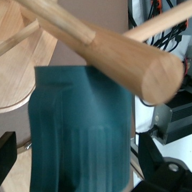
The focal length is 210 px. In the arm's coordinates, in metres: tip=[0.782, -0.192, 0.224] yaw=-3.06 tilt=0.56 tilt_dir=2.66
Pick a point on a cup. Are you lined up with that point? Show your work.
Cup: at (78, 128)
Spot straight below the gripper: (77, 144)
Offset right in the image ~ -0.010 m
Offset up in the image ~ 0.038 m
Image right, in the arm's axes = (cos(yaw), sin(yaw)) = (cos(-3.06), sin(-3.06)) = (-0.997, -0.082)
Image up, in the arm's axes = (-sin(yaw), cos(yaw)) = (0.082, -0.997)
Move = offset right * image right + offset up * image up = -0.010 * (-0.997, -0.082) + 0.038 * (0.082, -0.997) = (0.013, -0.037) m
Goal = tip + move = (0.782, -0.192) + (0.013, -0.037) = (0.795, -0.229) m
Length of the move = sqrt(0.013**2 + (-0.037)**2) = 0.039 m
Lined up (within 0.02 m)? 0.039 >= 0.02, so no
